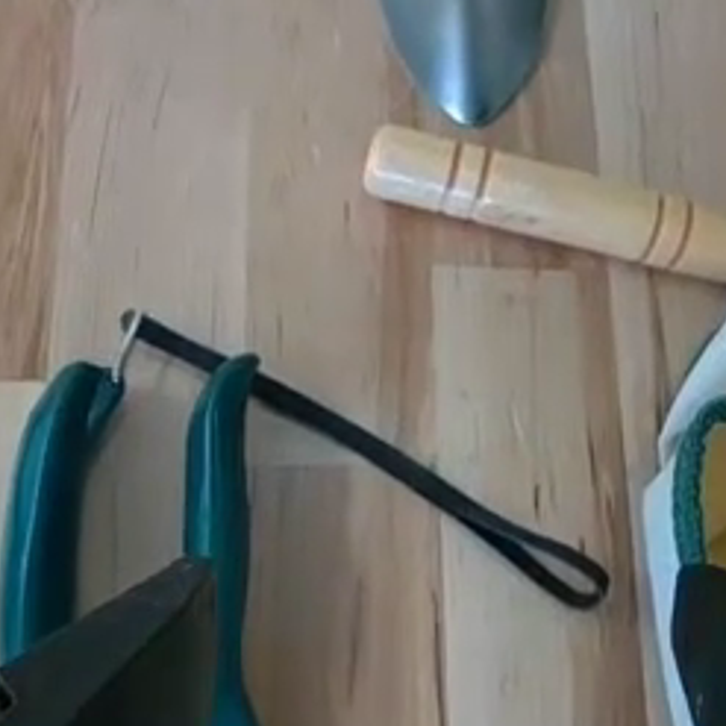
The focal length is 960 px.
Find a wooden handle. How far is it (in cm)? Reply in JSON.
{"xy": [565, 201], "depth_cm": 22.5}
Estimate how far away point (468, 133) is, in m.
0.242
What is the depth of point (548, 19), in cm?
25.4
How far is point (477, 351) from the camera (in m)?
0.227
